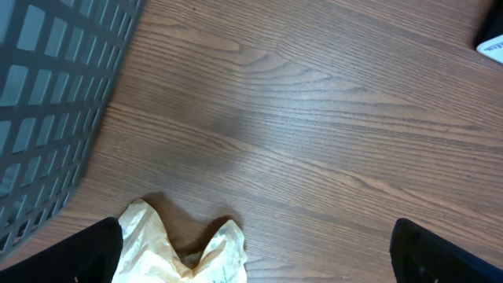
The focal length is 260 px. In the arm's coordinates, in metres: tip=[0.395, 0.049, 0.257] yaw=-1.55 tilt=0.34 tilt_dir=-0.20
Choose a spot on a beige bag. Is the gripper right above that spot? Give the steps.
Beige bag: at (151, 264)
Going straight down, the gripper lands at: (238, 142)
Error right in the image ≈ -0.107 m
Error up in the image ≈ -0.144 m
Image right, in the arm's axes = (cos(yaw), sin(yaw)) = (cos(-1.55), sin(-1.55)) = (0.021, -1.000)
Image up, in the arm's axes = (-sin(yaw), cos(yaw)) = (1.000, 0.021)
Move = error right * image right + error up * image up = -0.107 * (0.021, -1.000) + (-0.144) * (1.000, 0.021) = (-0.146, 0.104) m
New position = tip + move = (0.395, 0.049) + (-0.146, 0.104) = (0.249, 0.153) m
Length of the move = sqrt((-0.146)^2 + 0.104^2) = 0.179 m
Lined up (within 0.02 m)? 0.179 >= 0.02, so no
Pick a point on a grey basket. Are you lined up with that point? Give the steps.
Grey basket: at (65, 36)
Going straight down, the gripper lands at: (238, 142)
Error right in the image ≈ -0.128 m
Error up in the image ≈ 0.097 m
Image right, in the arm's axes = (cos(yaw), sin(yaw)) = (cos(-1.55), sin(-1.55)) = (0.021, -1.000)
Image up, in the arm's axes = (-sin(yaw), cos(yaw)) = (1.000, 0.021)
Move = error right * image right + error up * image up = -0.128 * (0.021, -1.000) + 0.097 * (1.000, 0.021) = (0.094, 0.130) m
New position = tip + move = (0.395, 0.049) + (0.094, 0.130) = (0.489, 0.179) m
Length of the move = sqrt(0.094^2 + 0.130^2) = 0.160 m
Lined up (within 0.02 m)? 0.160 >= 0.02, so no
